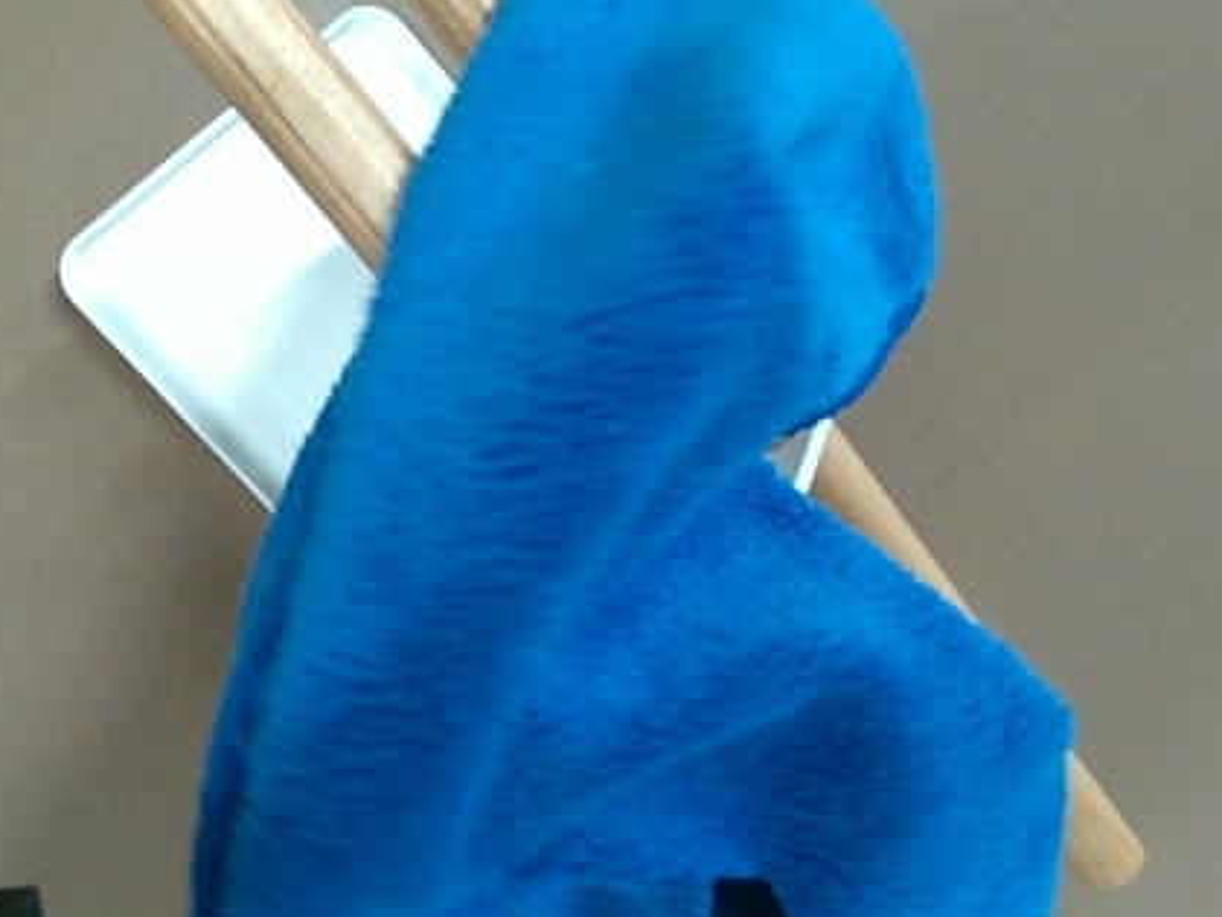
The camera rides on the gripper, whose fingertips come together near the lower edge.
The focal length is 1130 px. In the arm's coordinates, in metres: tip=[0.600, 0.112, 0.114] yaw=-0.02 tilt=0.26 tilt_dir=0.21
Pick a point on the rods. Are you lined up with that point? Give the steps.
Rods: at (280, 65)
Where the gripper would land: (383, 905)
Gap right in the image ≈ -0.013 m
Gap up in the image ≈ 0.117 m
Image right, in the arm's axes = (cos(yaw), sin(yaw)) = (cos(-0.02), sin(-0.02)) = (1.000, -0.020)
Image up, in the arm's axes = (-sin(yaw), cos(yaw)) = (0.020, 1.000)
Move = gap right × image right + gap up × image up = -0.013 × (1.000, -0.020) + 0.117 × (0.020, 1.000) = (-0.011, 0.117) m
New position = tip + move = (0.600, 0.112) + (-0.011, 0.117) = (0.589, 0.229) m
Distance to move = √((-0.011)² + 0.117²) = 0.118 m
Lined up (within 0.02 m)? 0.118 ≥ 0.02, so no
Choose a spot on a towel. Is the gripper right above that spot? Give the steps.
Towel: at (618, 612)
Where the gripper would land: (383, 905)
Gap right in the image ≈ 0.025 m
Gap up in the image ≈ 0.047 m
Image right, in the arm's axes = (cos(yaw), sin(yaw)) = (cos(-0.02), sin(-0.02)) = (1.000, -0.020)
Image up, in the arm's axes = (-sin(yaw), cos(yaw)) = (0.020, 1.000)
Move = gap right × image right + gap up × image up = 0.025 × (1.000, -0.020) + 0.047 × (0.020, 1.000) = (0.026, 0.046) m
New position = tip + move = (0.600, 0.112) + (0.026, 0.046) = (0.626, 0.158) m
Distance to move = √(0.026² + 0.046²) = 0.053 m
Lined up (within 0.02 m)? 0.053 ≥ 0.02, so no
